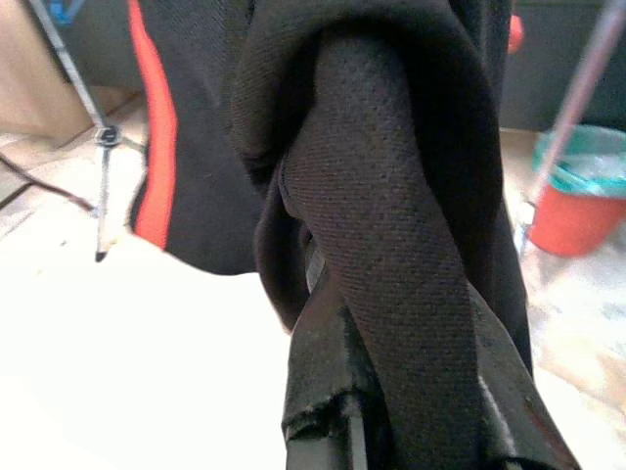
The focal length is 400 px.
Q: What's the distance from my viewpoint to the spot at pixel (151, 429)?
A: 81.6 centimetres
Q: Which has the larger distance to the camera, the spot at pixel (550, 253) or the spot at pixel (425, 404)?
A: the spot at pixel (550, 253)
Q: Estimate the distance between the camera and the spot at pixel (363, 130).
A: 5.5 centimetres
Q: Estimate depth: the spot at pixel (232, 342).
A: 93.4 centimetres
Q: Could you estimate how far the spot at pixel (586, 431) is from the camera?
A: 74.3 centimetres
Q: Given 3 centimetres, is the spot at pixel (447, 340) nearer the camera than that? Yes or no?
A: no
